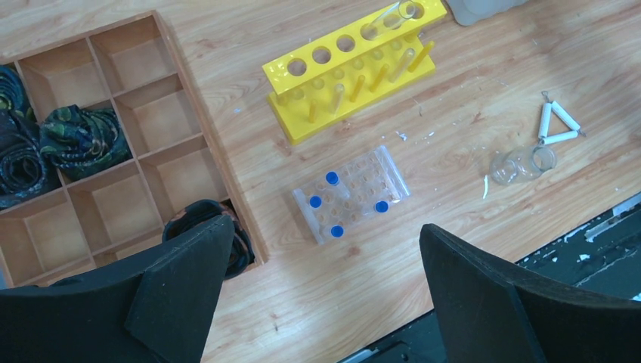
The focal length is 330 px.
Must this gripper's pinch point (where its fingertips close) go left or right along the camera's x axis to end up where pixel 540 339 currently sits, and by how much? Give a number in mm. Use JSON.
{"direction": "right", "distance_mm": 44}

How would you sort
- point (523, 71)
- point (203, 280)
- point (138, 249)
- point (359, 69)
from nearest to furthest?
1. point (203, 280)
2. point (138, 249)
3. point (359, 69)
4. point (523, 71)

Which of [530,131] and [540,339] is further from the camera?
[530,131]

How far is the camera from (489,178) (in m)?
0.463

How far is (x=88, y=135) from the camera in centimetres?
36.1

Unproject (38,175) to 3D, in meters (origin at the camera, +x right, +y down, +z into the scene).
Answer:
(-0.331, -0.011, 0.370)

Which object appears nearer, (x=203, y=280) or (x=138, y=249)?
(x=203, y=280)

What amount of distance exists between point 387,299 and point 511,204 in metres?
0.222

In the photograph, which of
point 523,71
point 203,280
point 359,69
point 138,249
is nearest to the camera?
point 203,280

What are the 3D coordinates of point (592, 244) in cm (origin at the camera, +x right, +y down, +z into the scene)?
(38.1, 8.5, 46.2)

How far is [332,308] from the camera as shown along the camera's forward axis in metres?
0.422

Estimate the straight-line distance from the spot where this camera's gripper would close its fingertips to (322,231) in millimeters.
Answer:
278

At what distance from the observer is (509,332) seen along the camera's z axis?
0.248 feet

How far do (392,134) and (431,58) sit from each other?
0.437ft

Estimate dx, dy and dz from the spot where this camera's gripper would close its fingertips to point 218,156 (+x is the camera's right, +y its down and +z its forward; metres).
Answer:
(-0.130, -0.052, 0.246)

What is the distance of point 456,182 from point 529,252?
0.141m

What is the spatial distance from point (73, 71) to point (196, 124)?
0.581 feet

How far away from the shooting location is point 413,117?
46.5 centimetres

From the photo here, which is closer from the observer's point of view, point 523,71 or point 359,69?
point 359,69

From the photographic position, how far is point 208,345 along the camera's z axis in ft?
1.327

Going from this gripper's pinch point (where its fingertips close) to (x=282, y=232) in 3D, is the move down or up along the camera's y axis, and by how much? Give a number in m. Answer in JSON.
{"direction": "down", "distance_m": 0.044}

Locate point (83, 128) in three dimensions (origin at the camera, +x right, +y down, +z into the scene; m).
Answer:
(-0.273, -0.064, 0.363)

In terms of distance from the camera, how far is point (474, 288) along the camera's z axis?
94mm

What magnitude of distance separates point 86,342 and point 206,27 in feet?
1.591

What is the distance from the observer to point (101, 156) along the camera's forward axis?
1.193ft

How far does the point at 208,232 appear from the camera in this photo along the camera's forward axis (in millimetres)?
122

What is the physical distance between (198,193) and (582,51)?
2.002 feet
